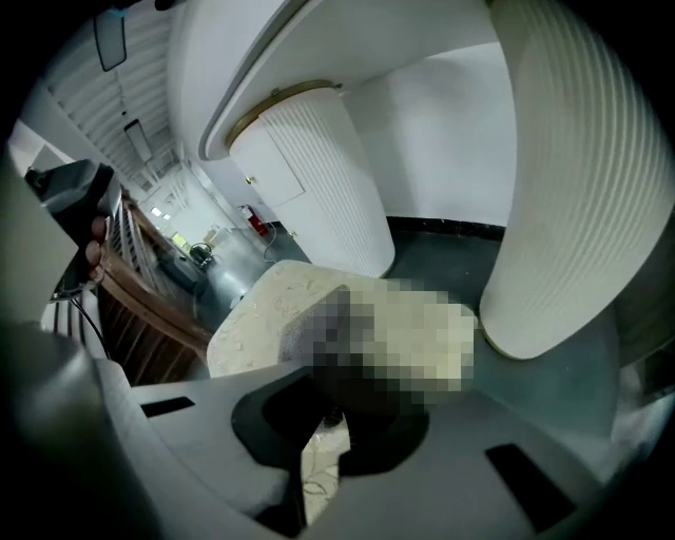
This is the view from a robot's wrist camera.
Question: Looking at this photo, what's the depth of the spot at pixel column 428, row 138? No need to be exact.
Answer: 0.43 metres.

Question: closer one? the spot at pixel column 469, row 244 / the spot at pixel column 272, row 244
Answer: The spot at pixel column 469, row 244 is closer.

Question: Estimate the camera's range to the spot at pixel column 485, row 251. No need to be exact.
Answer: 0.53 metres from the camera.

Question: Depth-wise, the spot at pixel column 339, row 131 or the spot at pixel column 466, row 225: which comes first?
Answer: the spot at pixel column 339, row 131

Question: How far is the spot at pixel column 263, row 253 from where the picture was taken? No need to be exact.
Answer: 1.52 metres from the camera.

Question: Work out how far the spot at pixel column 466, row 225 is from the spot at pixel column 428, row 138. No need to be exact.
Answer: Close to 0.40 metres.

